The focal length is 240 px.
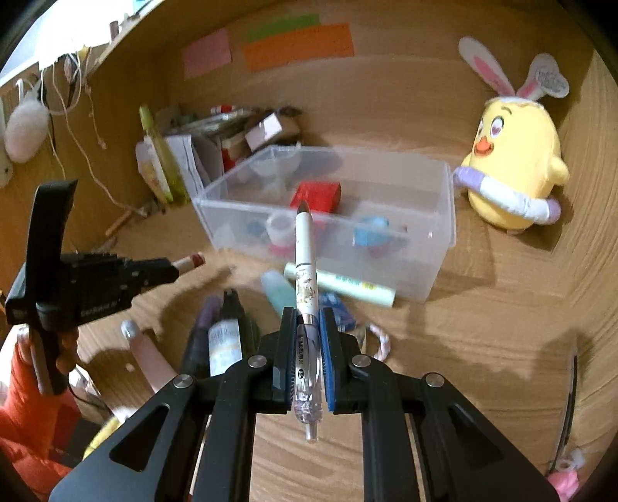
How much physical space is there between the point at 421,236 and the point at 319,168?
8.37 inches

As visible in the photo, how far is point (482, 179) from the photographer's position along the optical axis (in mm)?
193

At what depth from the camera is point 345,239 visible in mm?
183

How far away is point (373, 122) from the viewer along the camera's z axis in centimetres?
34.4

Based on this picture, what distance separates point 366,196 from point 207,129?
0.269 metres

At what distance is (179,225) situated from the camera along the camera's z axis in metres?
0.362

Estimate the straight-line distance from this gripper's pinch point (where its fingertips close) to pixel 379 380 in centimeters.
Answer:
6.8

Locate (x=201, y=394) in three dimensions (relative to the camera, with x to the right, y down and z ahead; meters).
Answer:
(-0.034, 0.045, 0.063)

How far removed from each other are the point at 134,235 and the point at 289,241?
351 millimetres

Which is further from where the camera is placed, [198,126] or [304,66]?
[198,126]

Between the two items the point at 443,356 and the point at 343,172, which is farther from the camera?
the point at 343,172

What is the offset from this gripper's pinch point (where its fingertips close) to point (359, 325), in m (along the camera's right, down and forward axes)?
(0.042, 0.017, 0.048)

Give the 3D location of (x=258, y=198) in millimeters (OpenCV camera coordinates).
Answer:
(-66, -83, 333)

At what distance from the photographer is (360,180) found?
30.4cm

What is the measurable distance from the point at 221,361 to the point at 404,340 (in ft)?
0.452

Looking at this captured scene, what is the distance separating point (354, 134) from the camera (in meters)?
0.372

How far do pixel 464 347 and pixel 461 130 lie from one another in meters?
0.327

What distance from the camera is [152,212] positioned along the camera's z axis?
1.387 ft

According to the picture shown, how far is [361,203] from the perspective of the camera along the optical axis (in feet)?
1.052

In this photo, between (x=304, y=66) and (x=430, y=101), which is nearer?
(x=430, y=101)

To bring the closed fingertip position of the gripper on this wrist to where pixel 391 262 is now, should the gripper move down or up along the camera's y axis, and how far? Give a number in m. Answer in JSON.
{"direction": "up", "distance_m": 0.032}

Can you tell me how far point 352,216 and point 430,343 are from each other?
18.8 centimetres

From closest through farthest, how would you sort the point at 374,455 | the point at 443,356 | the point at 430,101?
the point at 374,455, the point at 443,356, the point at 430,101

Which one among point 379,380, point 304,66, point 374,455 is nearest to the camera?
point 374,455

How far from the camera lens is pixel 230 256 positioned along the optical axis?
0.279 m

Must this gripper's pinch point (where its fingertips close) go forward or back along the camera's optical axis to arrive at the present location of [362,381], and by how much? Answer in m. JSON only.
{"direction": "back", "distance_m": 0.060}

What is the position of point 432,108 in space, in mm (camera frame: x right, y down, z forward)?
(199, -232, 282)
